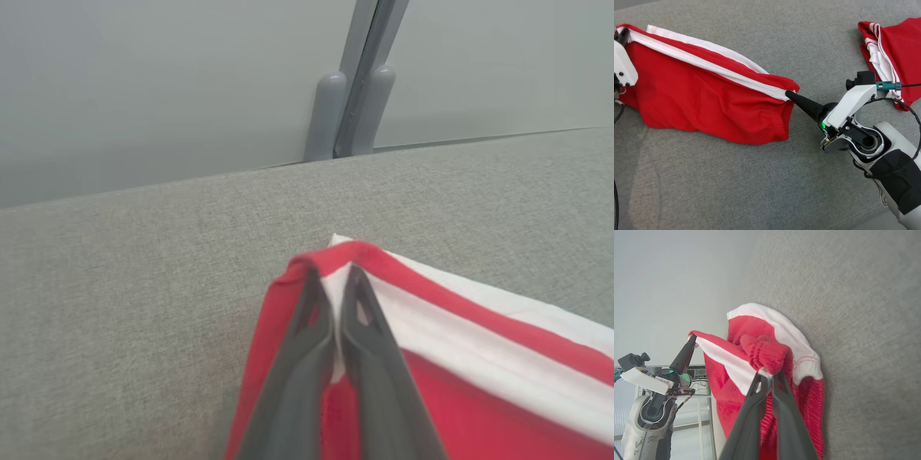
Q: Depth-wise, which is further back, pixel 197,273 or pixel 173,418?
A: pixel 197,273
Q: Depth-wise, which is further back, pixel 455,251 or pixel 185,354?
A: pixel 455,251
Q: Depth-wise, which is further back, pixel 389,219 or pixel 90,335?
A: pixel 389,219
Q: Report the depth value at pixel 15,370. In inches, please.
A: 5.8 inches
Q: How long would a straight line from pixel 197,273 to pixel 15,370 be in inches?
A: 3.0 inches
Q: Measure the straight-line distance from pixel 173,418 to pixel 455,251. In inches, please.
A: 6.2 inches
